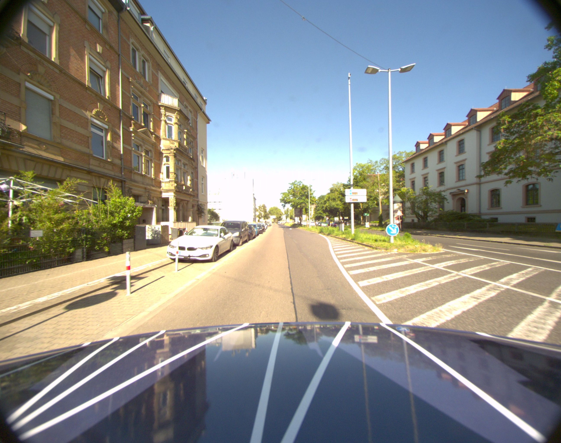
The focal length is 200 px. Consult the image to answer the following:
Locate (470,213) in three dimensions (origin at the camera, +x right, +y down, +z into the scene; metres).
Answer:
(25.40, -1.41, 26.46)

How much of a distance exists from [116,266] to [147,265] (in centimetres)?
97

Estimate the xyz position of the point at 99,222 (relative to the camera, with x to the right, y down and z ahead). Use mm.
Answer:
(-7543, -41, 8170)

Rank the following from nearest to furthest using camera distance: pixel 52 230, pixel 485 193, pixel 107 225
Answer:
pixel 52 230 < pixel 107 225 < pixel 485 193

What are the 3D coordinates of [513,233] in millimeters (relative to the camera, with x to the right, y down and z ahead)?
(19890, 811, 16897)

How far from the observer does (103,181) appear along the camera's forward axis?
457 inches

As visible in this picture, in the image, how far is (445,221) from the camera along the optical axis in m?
25.5

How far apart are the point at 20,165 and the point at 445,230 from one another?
117 feet

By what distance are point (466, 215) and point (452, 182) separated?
7.78 meters

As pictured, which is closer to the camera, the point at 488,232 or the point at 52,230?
the point at 52,230

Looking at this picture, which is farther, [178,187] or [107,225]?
[178,187]

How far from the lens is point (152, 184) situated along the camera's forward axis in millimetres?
16065

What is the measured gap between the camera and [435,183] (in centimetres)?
3314

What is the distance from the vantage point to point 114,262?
312 inches

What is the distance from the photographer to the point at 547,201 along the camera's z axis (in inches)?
751

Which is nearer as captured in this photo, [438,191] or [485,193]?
[485,193]

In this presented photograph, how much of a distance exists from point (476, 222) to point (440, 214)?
18.1ft

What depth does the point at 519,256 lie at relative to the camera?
876 centimetres

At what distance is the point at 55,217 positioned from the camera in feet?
21.7

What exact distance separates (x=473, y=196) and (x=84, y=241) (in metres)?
38.0

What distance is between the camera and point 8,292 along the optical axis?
465 centimetres

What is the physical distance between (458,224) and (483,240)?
947 cm

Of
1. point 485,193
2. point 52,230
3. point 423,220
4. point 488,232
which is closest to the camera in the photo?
point 52,230
